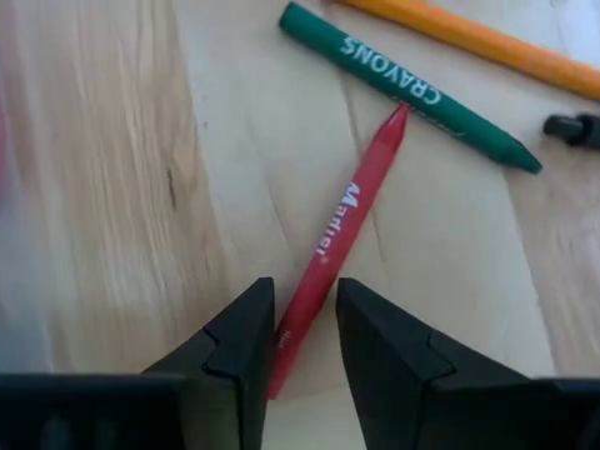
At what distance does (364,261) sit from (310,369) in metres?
0.030

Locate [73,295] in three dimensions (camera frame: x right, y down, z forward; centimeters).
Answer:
(-5.4, 1.7, 9.2)

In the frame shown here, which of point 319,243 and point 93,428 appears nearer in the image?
point 93,428

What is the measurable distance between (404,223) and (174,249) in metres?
0.058

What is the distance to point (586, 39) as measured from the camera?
11.4 cm

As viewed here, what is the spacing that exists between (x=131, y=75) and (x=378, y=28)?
62 millimetres

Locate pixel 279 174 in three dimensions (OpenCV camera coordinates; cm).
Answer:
(-0.5, -1.2, 10.0)

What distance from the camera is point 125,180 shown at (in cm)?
9.4

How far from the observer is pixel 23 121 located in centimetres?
9.0

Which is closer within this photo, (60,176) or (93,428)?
(93,428)

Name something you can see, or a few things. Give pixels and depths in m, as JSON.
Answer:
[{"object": "red Marvist crayon", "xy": [334, 248], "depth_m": 0.098}, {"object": "green crayon", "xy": [409, 85], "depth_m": 0.102}]

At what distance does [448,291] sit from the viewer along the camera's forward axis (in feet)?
0.348

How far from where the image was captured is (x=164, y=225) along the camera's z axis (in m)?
0.095

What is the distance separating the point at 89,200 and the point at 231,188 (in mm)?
34

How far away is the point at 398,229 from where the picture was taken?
0.105m

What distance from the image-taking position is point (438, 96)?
103mm

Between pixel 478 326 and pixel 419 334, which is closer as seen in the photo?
pixel 419 334

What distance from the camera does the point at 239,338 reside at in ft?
0.230
